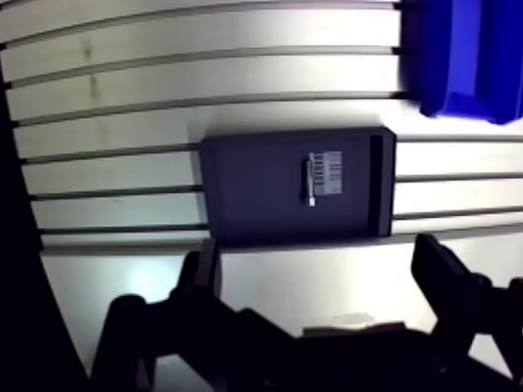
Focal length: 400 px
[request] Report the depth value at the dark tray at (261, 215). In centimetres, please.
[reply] around 46.6 cm
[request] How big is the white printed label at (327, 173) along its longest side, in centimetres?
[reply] around 5.0 cm
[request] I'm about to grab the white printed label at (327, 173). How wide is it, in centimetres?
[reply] around 3.2 cm
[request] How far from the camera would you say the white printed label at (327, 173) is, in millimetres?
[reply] around 444 mm
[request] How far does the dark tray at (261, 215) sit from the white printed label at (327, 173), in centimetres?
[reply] around 9.0 cm
